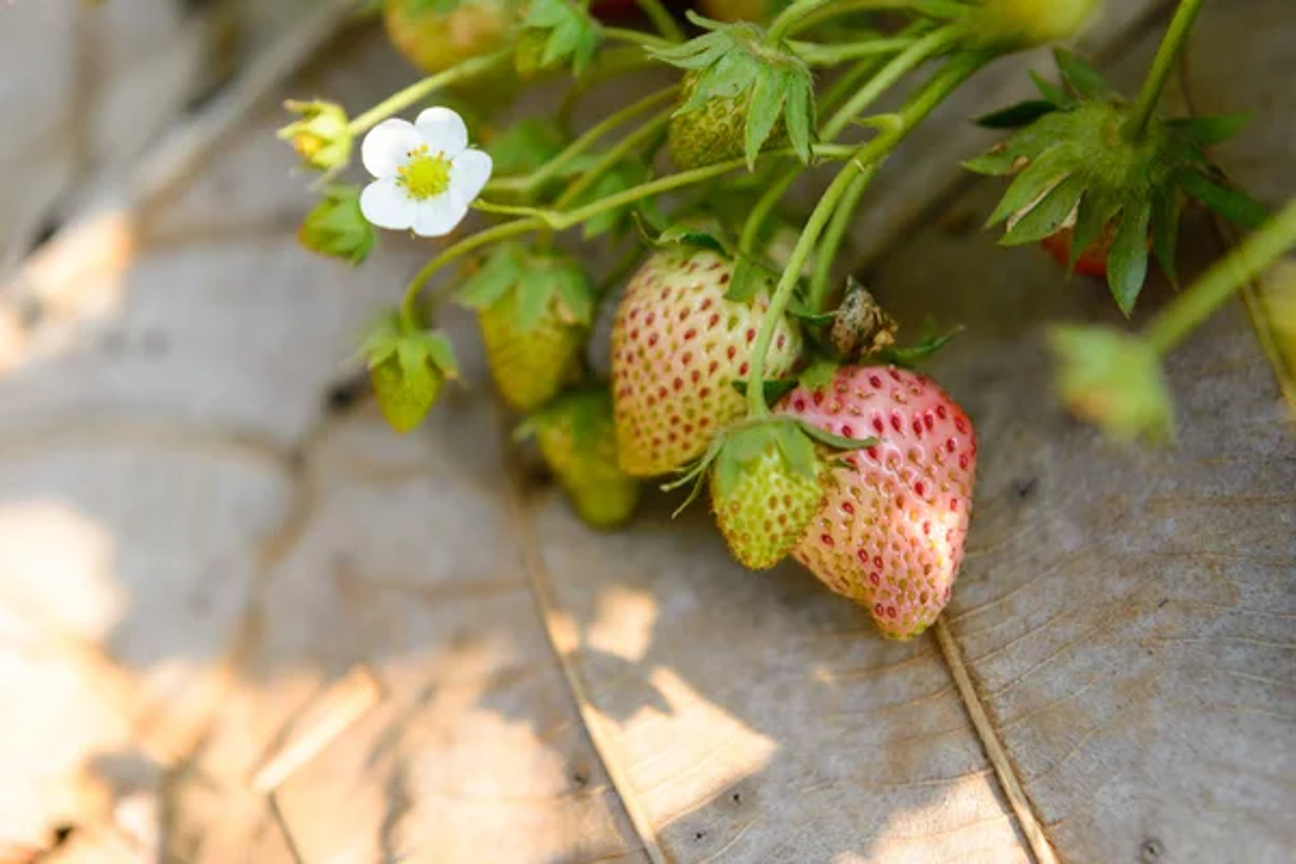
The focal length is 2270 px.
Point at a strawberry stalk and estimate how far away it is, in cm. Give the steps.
Location: (839, 195)
Edge pixels: (748, 411), (977, 52)
Span in pixels = √((977 - 748)² + (411 - 52)²) = 426 px
True span ≈ 6.2 cm
Depth = focal length × true span / span in pixels = 2270 × 6.2 / 426 = 33.0 cm
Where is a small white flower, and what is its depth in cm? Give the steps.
Location: (422, 173)
Edge pixels: (374, 223), (467, 128)
Span in pixels = √((467 - 374)² + (223 - 128)²) = 133 px
True span ≈ 1.9 cm
Depth = focal length × true span / span in pixels = 2270 × 1.9 / 133 = 32.4 cm
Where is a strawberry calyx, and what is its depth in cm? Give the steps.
Location: (1107, 176)
Edge pixels: (981, 122), (1262, 221)
Span in pixels = √((1262 - 981)² + (221 - 122)²) = 298 px
True span ≈ 4.3 cm
Depth = focal length × true span / span in pixels = 2270 × 4.3 / 298 = 32.8 cm
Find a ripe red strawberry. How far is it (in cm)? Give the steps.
Location: (891, 493)
Edge pixels: (884, 368), (899, 638)
Span in pixels = √((899 - 884)² + (638 - 368)²) = 270 px
True span ≈ 3.9 cm
Depth = focal length × true span / span in pixels = 2270 × 3.9 / 270 = 32.8 cm
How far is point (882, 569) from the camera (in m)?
0.32
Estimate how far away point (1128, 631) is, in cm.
31.9
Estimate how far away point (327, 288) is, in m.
0.41
